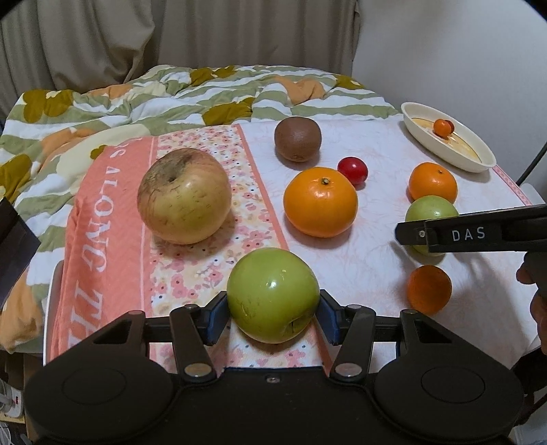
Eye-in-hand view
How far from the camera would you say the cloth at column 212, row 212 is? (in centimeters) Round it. 17 centimeters
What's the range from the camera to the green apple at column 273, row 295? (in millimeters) 120 millimeters
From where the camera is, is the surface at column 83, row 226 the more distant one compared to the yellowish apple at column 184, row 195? yep
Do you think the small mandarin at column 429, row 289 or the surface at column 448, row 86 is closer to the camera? the small mandarin at column 429, row 289
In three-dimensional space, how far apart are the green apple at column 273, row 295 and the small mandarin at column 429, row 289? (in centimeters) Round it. 12 centimeters
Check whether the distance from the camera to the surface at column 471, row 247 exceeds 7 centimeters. yep
